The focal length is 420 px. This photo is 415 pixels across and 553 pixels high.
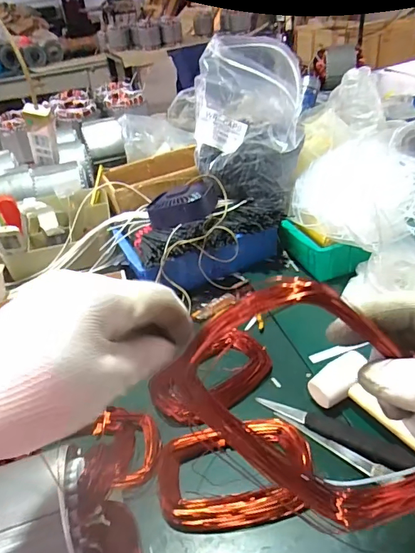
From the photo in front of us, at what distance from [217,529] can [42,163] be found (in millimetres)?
912

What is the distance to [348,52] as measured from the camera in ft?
5.488

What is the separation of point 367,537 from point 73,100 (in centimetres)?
156.2

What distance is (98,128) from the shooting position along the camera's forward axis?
132.8 centimetres

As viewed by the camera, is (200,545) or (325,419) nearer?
(200,545)

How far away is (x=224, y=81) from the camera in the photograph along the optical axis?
2.662 ft

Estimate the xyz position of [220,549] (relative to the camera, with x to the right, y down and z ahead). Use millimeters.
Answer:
(14, 287, 443)

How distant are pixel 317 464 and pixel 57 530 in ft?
1.122

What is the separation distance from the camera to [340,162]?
827mm

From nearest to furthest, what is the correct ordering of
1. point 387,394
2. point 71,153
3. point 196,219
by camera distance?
point 387,394 → point 196,219 → point 71,153

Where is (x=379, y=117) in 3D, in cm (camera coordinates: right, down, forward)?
(40.1, -37.0, 98.0)

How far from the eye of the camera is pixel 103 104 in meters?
1.501

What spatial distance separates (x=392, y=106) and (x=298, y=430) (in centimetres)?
118.8

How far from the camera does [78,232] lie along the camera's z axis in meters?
0.909

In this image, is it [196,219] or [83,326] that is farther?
[196,219]

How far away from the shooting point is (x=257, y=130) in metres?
0.813

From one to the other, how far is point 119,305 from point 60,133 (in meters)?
1.220

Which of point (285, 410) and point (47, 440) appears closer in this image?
point (47, 440)

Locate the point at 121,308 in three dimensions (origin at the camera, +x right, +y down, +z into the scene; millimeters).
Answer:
(-44, 17, 219)

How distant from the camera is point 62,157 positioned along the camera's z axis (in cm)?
112.4

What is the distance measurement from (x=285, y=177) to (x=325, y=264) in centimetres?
19.4

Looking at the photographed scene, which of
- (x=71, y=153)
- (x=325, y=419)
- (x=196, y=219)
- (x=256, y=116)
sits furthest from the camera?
(x=71, y=153)

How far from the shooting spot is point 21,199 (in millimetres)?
970
